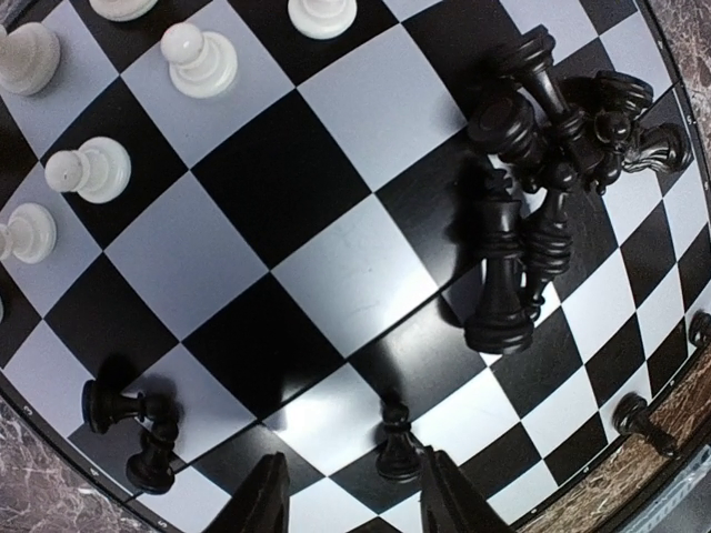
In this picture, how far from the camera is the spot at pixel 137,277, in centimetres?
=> 8.7 centimetres, roughly.
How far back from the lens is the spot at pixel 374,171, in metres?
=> Depth: 0.090 metres.
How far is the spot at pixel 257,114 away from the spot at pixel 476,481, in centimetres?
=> It's about 14.3 centimetres.
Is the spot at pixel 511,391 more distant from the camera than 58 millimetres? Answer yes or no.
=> Yes
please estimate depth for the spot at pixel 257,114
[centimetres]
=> 8.2 centimetres or so.
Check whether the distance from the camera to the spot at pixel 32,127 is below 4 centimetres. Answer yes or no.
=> No
